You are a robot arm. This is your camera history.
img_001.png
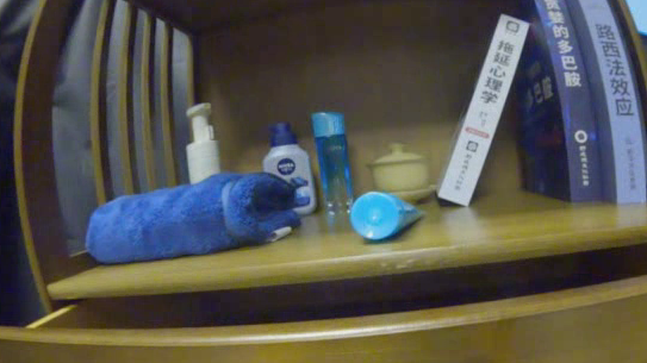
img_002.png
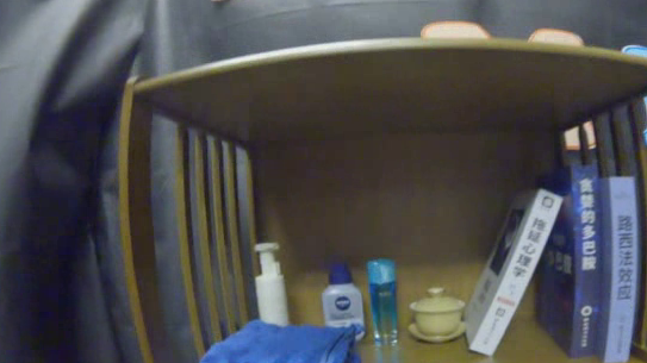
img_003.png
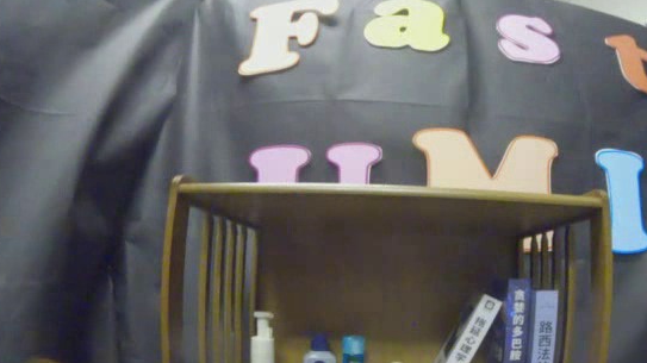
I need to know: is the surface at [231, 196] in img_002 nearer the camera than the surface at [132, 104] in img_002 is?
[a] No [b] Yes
a
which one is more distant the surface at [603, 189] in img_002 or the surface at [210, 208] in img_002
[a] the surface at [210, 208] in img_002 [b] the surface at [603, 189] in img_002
a
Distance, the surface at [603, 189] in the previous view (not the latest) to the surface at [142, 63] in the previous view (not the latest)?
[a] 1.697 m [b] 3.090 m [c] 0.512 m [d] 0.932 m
d
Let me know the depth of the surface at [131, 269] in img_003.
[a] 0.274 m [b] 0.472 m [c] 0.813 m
c
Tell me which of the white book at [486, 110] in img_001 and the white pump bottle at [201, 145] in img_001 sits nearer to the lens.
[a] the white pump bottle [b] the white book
b
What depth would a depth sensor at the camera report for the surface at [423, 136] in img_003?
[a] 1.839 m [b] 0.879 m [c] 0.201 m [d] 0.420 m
b
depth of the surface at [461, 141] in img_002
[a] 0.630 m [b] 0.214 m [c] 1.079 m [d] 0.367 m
a
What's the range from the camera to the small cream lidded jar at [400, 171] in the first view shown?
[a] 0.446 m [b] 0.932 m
a
